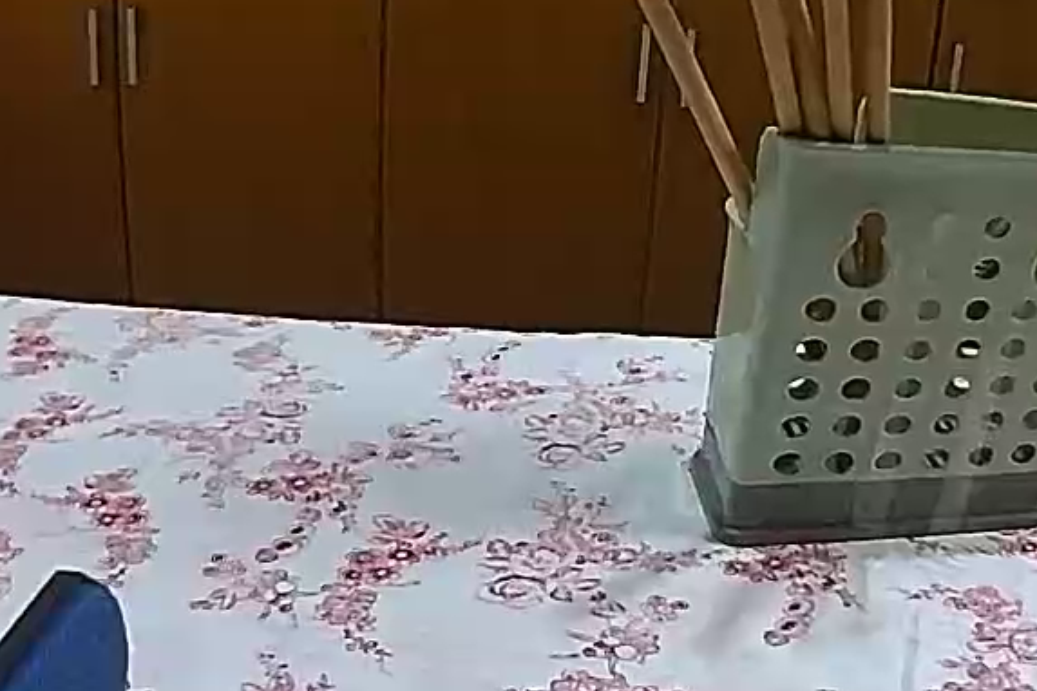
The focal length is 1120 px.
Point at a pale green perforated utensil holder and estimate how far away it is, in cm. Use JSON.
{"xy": [911, 315], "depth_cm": 34.1}
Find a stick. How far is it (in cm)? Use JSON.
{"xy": [880, 104], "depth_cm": 31.0}
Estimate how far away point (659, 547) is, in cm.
36.5
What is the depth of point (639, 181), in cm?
155.1
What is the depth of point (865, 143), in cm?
31.7
